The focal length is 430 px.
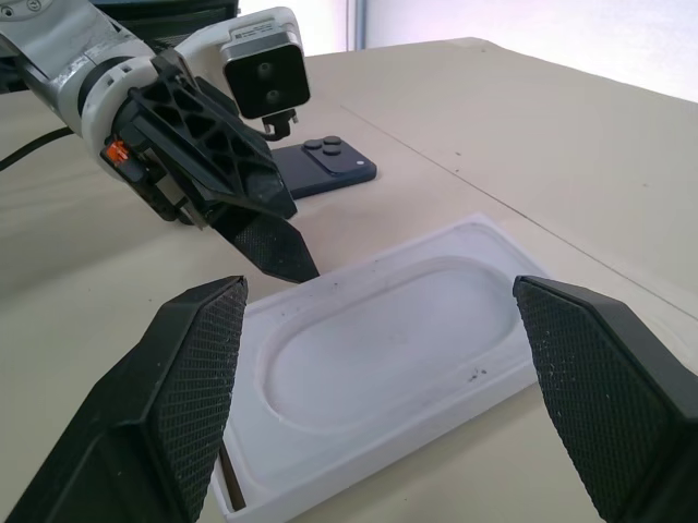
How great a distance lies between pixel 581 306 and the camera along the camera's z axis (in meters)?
0.077

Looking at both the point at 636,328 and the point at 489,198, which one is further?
the point at 489,198

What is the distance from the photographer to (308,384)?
19.4 centimetres

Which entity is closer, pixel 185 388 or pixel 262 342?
pixel 185 388

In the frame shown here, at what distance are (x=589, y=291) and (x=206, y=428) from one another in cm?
7.6

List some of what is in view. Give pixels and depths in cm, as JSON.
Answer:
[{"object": "phone", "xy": [324, 166], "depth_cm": 35.5}, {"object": "thin white insert", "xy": [382, 350], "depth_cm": 20.7}]

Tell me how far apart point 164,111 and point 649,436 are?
7.06 inches

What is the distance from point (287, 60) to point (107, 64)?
0.284ft

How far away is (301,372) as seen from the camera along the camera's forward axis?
0.653 ft

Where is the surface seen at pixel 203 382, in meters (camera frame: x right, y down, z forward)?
(-0.024, 0.021, 0.073)

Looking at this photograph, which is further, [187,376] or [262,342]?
[262,342]

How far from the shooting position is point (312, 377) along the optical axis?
19.7 cm

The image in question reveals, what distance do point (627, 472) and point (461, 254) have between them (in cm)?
19.4

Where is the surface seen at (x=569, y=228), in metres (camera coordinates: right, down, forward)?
(0.159, -0.022, 0.299)

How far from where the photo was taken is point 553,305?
0.085 metres

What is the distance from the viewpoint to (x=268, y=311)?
0.699 feet

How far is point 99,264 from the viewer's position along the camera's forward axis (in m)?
0.267

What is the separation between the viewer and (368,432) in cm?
17.4
